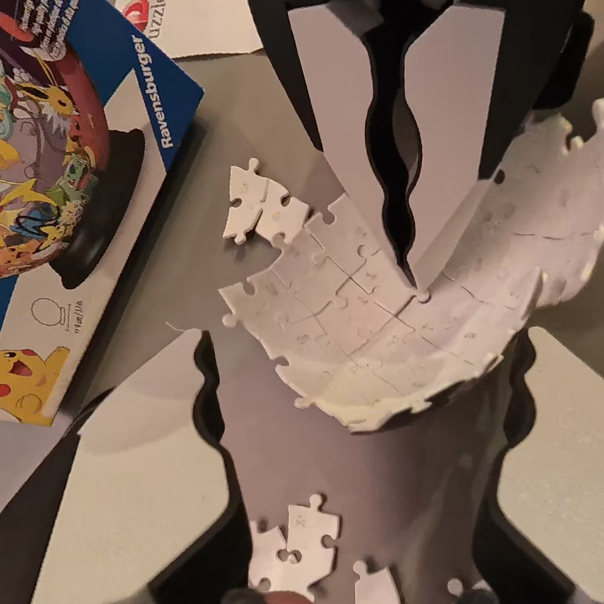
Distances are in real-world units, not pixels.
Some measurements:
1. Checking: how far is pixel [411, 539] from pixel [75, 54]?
0.244 meters
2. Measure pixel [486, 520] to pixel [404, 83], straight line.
0.113 meters
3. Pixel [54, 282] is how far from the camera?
0.229 meters
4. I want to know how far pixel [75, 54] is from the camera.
0.217 meters
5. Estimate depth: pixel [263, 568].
0.185 meters
